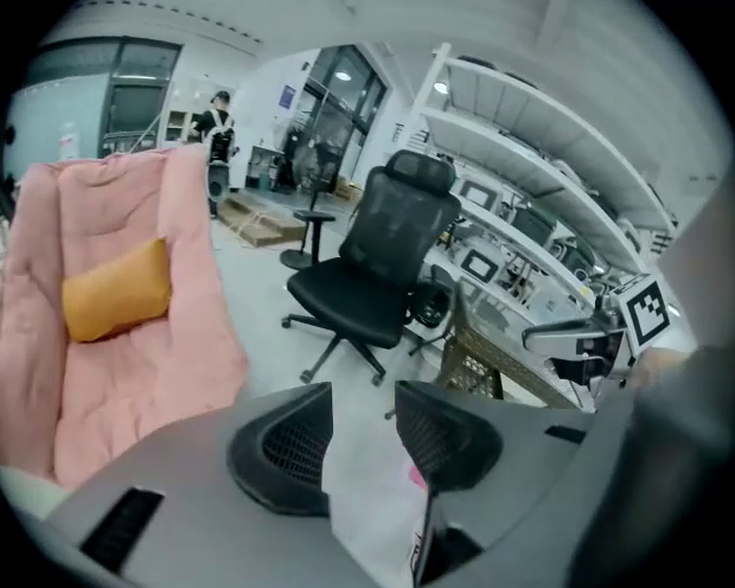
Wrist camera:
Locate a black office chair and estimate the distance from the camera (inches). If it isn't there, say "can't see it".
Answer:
<368, 277>, 35.6 inches
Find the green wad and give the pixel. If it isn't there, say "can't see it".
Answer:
can't see it
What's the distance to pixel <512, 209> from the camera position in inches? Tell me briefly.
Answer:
Somewhere near 34.0 inches.
